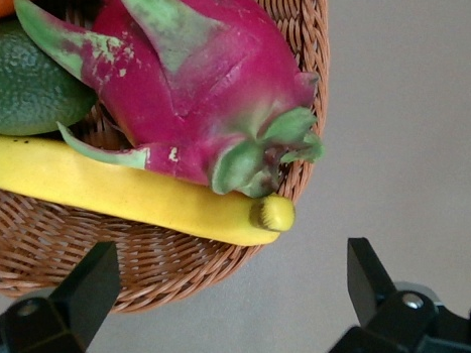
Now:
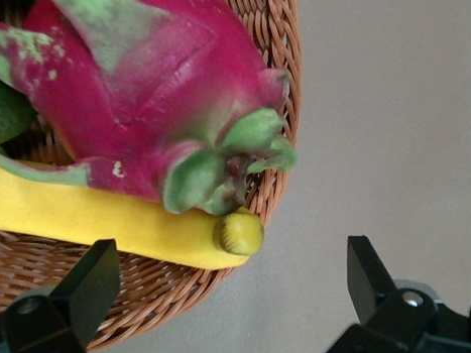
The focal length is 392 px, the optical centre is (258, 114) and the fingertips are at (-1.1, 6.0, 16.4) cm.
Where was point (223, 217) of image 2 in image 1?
[260, 199]
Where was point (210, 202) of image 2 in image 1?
[249, 185]
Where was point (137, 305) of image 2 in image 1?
[175, 275]
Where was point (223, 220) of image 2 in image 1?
[261, 201]
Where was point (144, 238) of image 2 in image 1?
[185, 216]
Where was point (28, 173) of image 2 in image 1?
[97, 155]
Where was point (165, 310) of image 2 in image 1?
[200, 281]
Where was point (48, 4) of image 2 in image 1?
[119, 12]
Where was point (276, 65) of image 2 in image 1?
[307, 67]
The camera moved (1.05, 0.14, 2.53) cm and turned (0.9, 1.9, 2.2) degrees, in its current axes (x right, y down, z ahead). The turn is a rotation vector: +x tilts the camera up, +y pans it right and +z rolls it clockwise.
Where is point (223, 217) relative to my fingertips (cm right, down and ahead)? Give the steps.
Same point in image 1: (260, 199)
Lens distortion: small
With the camera's turn undone = (260, 199) rotated by (-0.9, -1.9, -2.2) degrees = (250, 206)
Disparity in x = 250 - 223 = 27 px
Pixels from centre = 250 - 258 = -8 px
Depth = (focal length × move right - pixels from centre × move ahead) / disparity = (392 × 1.05 - (-8) × 2.53) / 27 = (411.6 - (-20.24)) / 27 = 431.84 / 27 = 16.0 cm
Right of the camera = (x - centre x) × depth / focal length = (223 - 258) × 16.0 / 392 = -1.4 cm
Down from the camera = (y - centre y) × depth / focal length = (217 - 114) × 16.0 / 392 = 4.2 cm
From the fingertips = (right, down, depth) - fingertips = (-1.4, 4.2, 16.0) - (-1.1, 6.0, 16.4) = (-0.3, -1.8, -0.4) cm
Would closing now pinch that exact spot? maybe
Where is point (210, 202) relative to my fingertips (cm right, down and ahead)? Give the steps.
Same point in image 1: (249, 185)
Lens distortion: small
With the camera's turn undone = (249, 185) rotated by (-0.9, -1.9, -2.2) degrees = (239, 192)
Disparity in x = 239 - 210 = 29 px
Pixels from centre = 239 - 258 = -19 px
Depth = (focal length × move right - pixels from centre × move ahead) / disparity = (392 × 1.05 - (-19) × 2.53) / 29 = (411.6 - (-48.07)) / 29 = 459.67 / 29 = 15.9 cm
Right of the camera = (x - centre x) × depth / focal length = (210 - 258) × 15.9 / 392 = -1.9 cm
Down from the camera = (y - centre y) × depth / focal length = (202 - 114) × 15.9 / 392 = 3.6 cm
From the fingertips = (right, down, depth) - fingertips = (-1.9, 3.6, 15.9) - (-1.1, 6.0, 16.4) = (-0.8, -2.4, -0.5) cm
Would closing now pinch that exact spot? no
